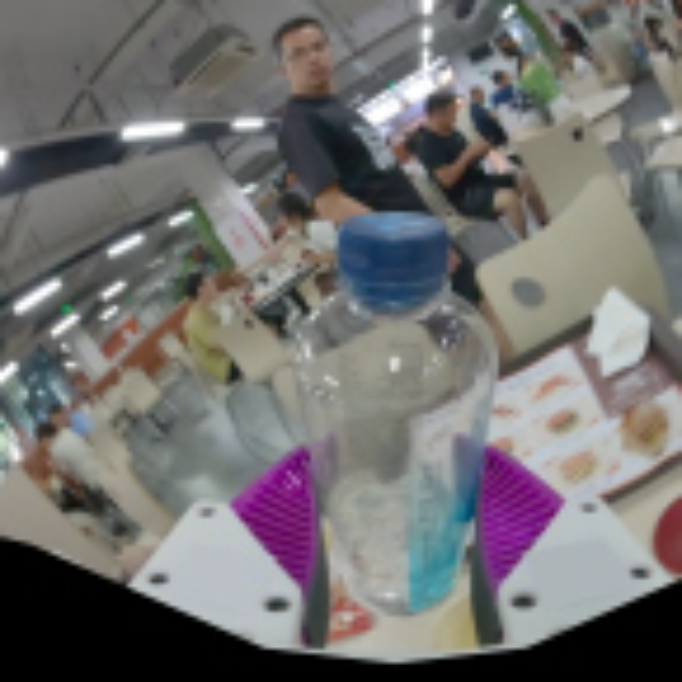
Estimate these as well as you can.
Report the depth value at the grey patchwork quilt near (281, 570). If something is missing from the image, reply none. none
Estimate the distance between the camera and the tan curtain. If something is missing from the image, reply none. none
Distance, pixel (350, 472) to pixel (538, 524)? about 0.048 metres
In this picture, how far from the camera is the blue cap? If something is missing from the image, reply none. about 0.079 metres
Give the pixel coordinates of a bottle. If something is missing from the image, reply none. (388, 378)
